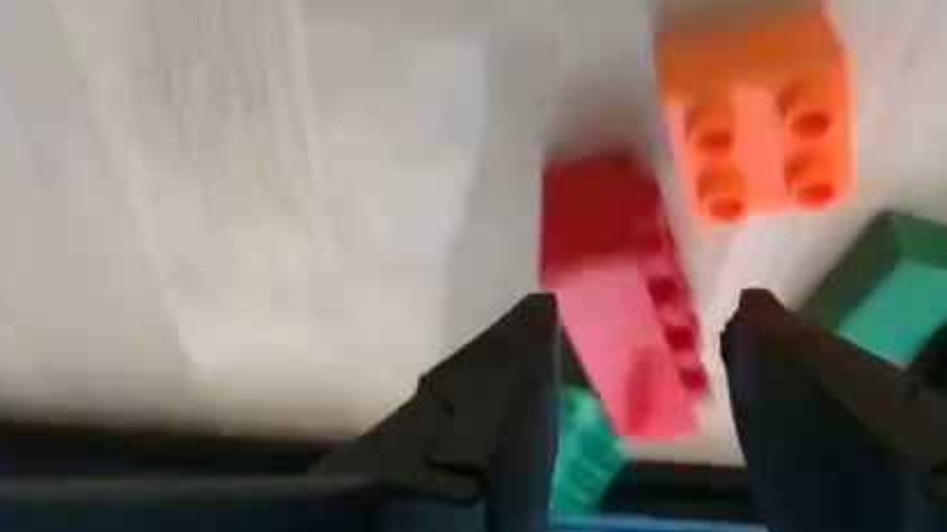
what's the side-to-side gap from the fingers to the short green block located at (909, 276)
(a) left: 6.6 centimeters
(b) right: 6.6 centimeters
(b)
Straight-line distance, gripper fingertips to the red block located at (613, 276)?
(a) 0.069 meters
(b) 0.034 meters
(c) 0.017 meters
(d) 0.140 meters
(b)
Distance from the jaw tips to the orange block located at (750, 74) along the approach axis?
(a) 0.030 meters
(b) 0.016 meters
(a)
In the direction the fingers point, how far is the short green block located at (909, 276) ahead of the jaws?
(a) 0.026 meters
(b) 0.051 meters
(b)
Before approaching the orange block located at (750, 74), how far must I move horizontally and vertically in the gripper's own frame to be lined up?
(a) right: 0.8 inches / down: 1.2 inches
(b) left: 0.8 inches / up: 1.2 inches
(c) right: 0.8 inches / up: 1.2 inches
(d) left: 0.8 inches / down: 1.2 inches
(c)
